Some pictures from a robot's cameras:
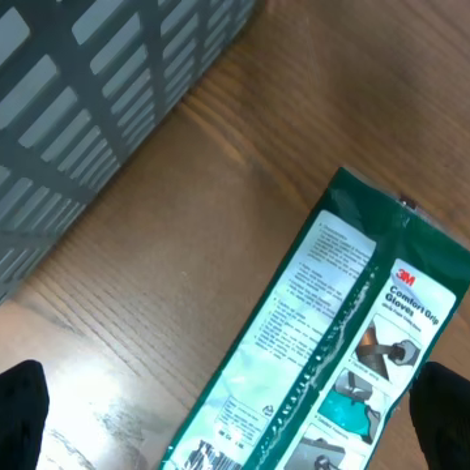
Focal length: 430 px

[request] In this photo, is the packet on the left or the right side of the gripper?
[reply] right
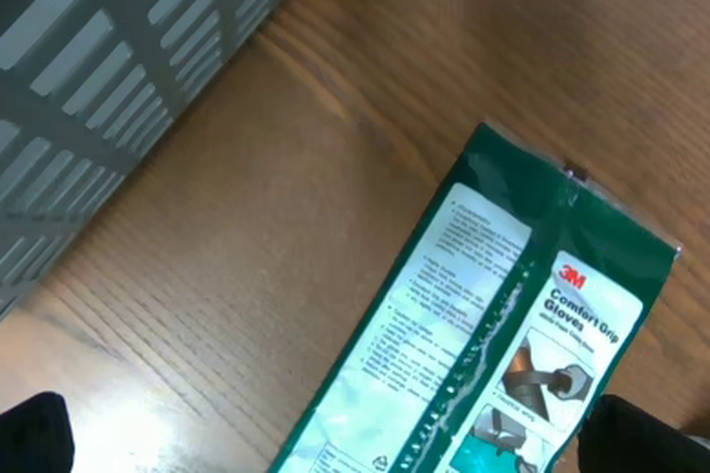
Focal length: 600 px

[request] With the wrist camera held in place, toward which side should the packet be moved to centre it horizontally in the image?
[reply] left
